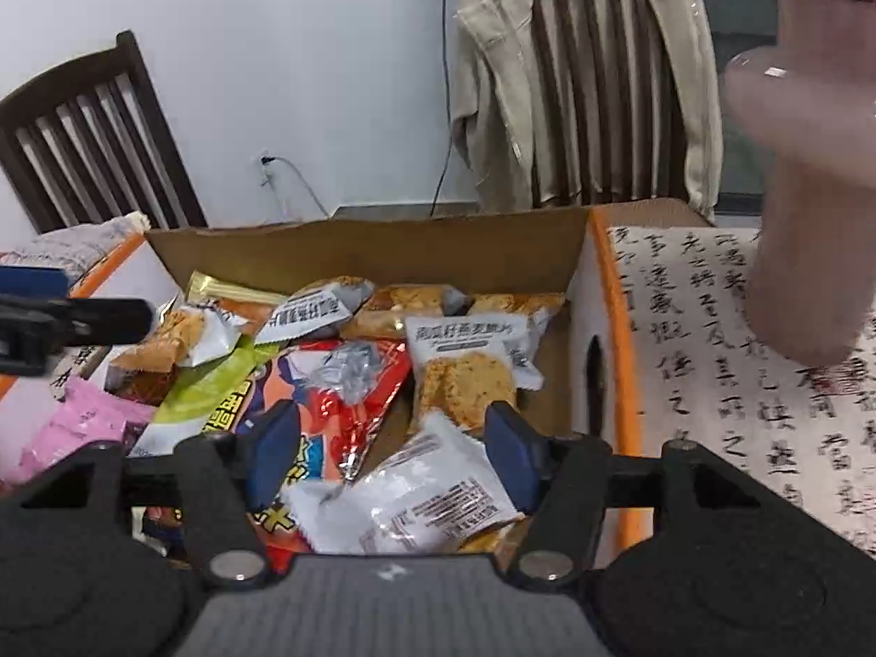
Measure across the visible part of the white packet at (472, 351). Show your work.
Actual span ≈ 5.8 cm
Edges: (410, 351), (528, 351)
Span in the image = 528 − 410 = 118 px
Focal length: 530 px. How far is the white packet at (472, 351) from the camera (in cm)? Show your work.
Distance from the camera = focal length × actual span ÷ span in the image = 530 × 5.8 ÷ 118 = 26.1 cm
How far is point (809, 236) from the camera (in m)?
0.200
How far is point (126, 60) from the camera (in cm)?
88.5
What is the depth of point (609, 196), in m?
1.001
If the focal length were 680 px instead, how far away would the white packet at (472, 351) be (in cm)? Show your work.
Distance from the camera = focal length × actual span ÷ span in the image = 680 × 5.8 ÷ 118 = 33.4 cm
